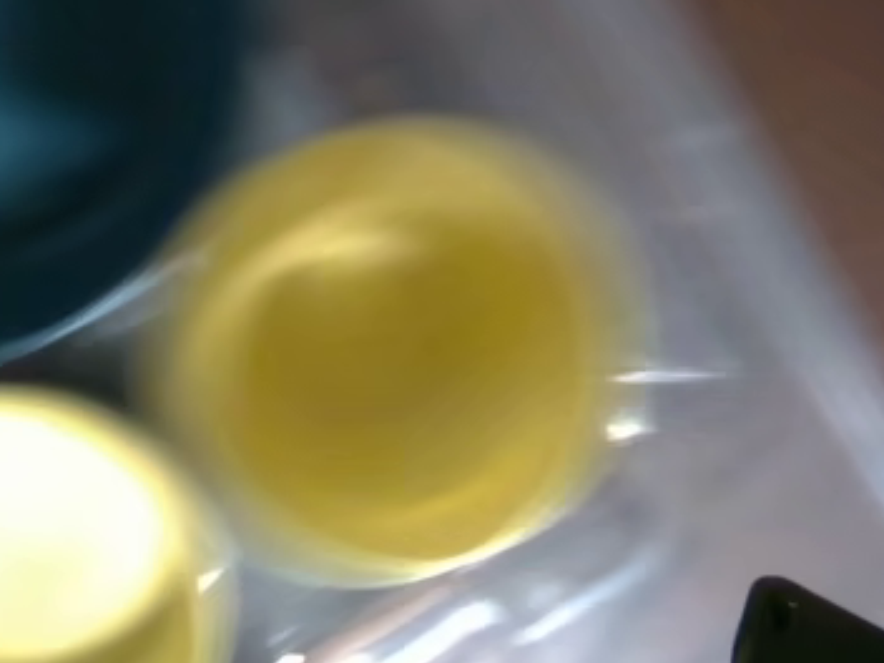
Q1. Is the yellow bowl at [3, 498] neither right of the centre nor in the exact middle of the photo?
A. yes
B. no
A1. A.

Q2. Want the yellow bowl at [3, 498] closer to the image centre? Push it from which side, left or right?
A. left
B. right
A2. A.

